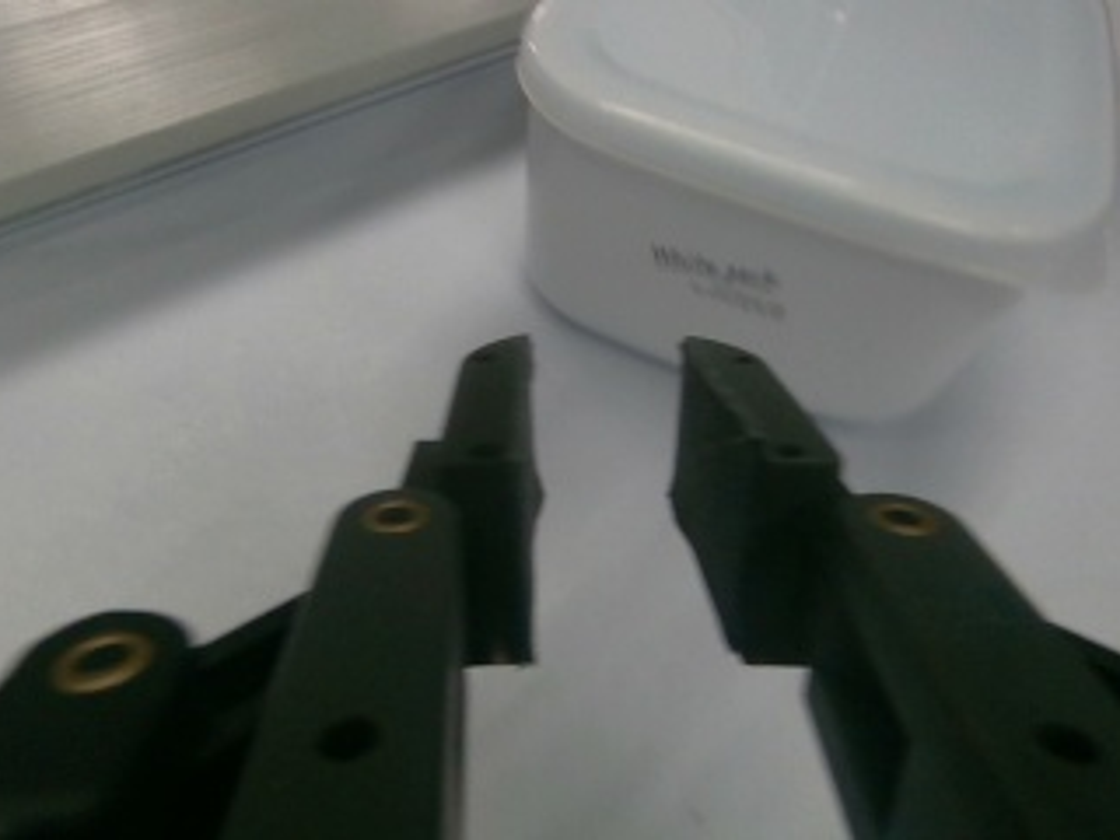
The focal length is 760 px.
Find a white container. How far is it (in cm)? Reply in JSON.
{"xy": [820, 166], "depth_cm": 12.7}
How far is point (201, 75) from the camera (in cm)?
21.0
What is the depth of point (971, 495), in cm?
17.0
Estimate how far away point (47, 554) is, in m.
0.14
